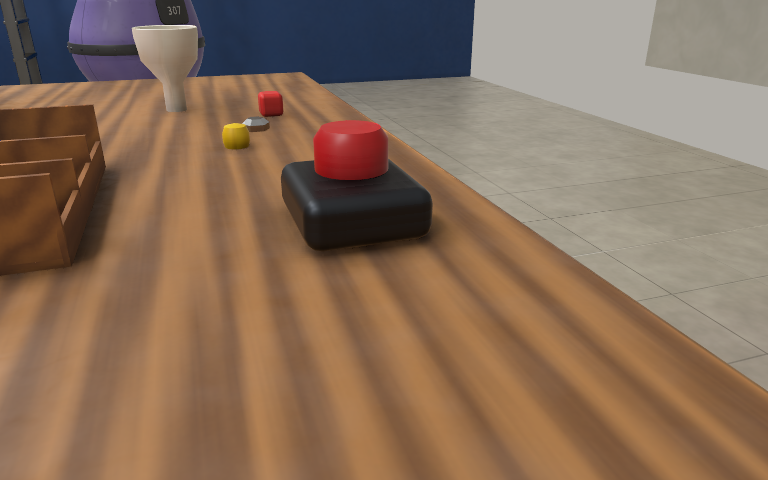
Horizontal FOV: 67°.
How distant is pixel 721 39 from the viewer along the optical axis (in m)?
6.923

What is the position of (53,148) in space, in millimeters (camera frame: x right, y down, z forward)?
(-355, -98, 620)

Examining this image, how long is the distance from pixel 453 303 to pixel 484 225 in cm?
15.7

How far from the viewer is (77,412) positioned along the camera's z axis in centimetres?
31.9

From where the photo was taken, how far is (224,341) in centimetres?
38.2

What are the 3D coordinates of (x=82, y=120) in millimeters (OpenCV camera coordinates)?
(-370, -147, 708)

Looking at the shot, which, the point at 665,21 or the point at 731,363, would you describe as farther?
the point at 665,21

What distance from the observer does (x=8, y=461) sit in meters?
0.286

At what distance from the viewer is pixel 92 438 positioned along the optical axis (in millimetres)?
301

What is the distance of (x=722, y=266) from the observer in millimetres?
2374

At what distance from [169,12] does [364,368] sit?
168.3 centimetres

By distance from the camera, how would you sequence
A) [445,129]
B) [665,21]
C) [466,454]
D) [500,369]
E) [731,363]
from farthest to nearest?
[665,21]
[445,129]
[731,363]
[500,369]
[466,454]

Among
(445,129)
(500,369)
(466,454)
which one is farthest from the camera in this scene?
(445,129)

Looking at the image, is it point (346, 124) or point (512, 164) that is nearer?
point (346, 124)

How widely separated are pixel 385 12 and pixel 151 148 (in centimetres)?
621.3

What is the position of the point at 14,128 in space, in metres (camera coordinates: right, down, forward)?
(-0.441, -0.133, 0.687)

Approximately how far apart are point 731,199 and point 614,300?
3.181 metres

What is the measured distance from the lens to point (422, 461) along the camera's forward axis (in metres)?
0.287

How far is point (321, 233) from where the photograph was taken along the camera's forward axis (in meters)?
0.490

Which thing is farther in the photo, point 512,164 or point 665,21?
point 665,21

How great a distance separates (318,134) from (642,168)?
3.544 metres

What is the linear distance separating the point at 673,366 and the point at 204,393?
28.5cm

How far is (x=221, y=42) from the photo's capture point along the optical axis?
20.009 feet
